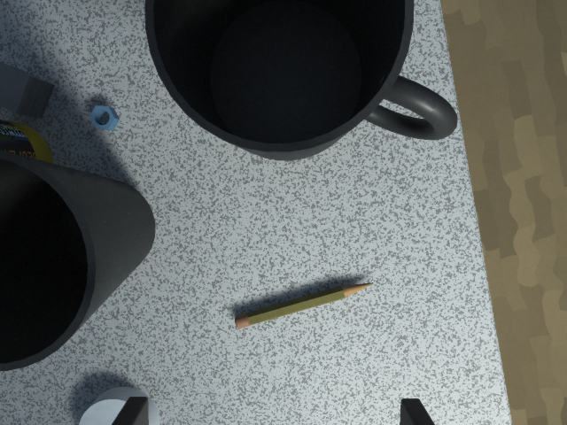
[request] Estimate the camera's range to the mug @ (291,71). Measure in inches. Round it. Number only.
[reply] 9
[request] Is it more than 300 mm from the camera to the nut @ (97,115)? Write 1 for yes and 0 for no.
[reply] 0
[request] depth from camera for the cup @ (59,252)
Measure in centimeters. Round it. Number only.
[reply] 23
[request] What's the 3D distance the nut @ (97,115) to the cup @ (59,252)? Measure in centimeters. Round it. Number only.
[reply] 8
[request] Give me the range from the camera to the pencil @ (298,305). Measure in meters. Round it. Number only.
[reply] 0.23
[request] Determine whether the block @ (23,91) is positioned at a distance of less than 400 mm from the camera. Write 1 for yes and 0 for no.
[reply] 1
